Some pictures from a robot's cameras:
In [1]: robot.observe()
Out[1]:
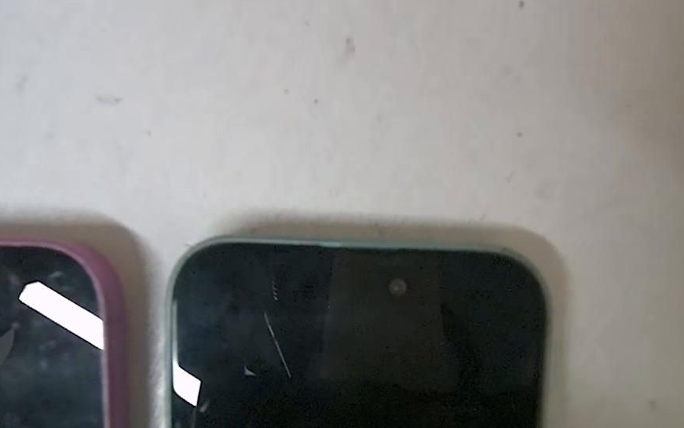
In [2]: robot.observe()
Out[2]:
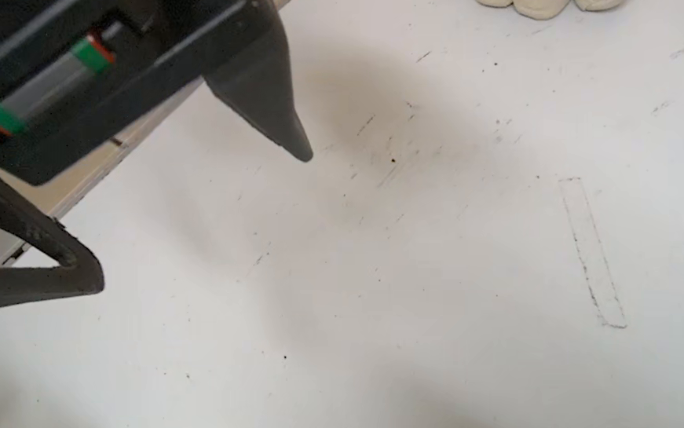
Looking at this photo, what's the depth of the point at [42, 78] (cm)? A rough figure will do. 11
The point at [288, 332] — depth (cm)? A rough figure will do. 30
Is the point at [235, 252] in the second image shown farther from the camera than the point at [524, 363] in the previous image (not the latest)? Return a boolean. true
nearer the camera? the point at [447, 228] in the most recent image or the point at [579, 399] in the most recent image point at [579, 399] in the most recent image
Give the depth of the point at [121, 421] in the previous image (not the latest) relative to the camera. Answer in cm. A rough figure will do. 10
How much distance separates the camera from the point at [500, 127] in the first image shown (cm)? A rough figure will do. 11
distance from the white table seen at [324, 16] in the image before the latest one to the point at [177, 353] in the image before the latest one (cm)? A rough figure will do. 7
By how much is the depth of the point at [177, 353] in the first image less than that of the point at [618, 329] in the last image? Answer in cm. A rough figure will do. 16
